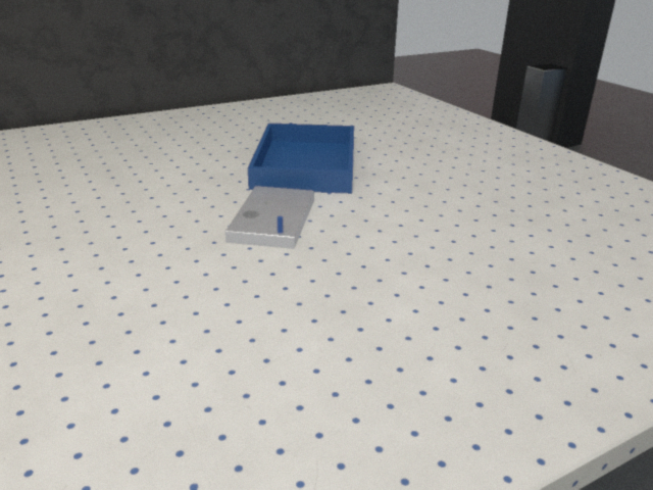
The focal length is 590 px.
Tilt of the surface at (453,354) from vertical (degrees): 90
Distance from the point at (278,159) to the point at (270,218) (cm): 21.3
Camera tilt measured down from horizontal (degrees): 29
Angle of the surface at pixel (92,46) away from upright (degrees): 0
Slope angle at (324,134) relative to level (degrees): 90
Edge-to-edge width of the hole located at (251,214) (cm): 1.9
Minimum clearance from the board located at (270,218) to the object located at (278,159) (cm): 1.9
